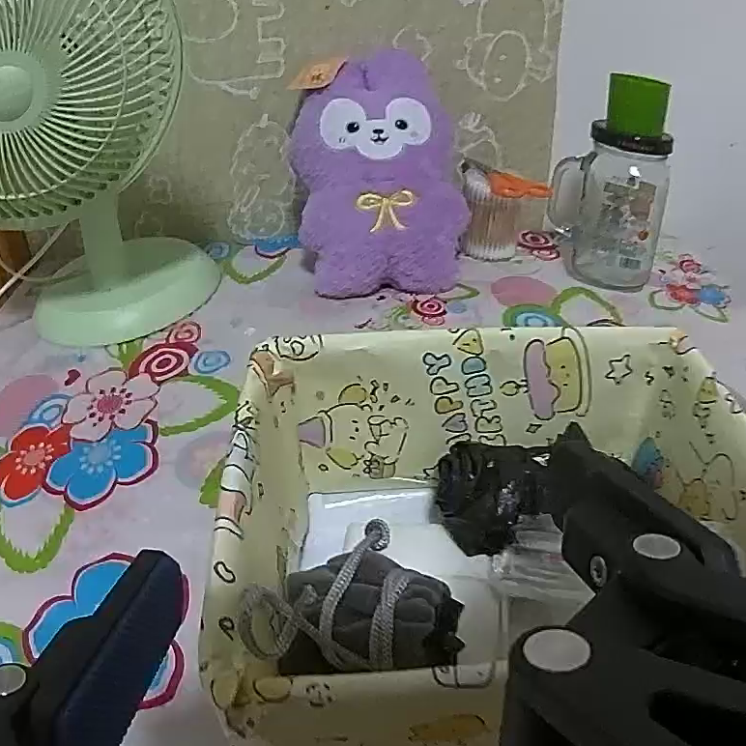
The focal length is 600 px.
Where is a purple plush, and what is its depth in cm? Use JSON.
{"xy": [372, 149], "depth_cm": 44.2}
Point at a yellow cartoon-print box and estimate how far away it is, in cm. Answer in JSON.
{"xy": [367, 411], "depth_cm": 26.1}
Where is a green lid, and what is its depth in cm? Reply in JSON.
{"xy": [635, 100], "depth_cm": 40.7}
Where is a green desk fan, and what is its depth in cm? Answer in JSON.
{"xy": [34, 48], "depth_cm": 25.4}
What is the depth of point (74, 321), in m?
0.425
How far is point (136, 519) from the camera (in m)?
0.291
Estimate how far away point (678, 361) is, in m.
0.250
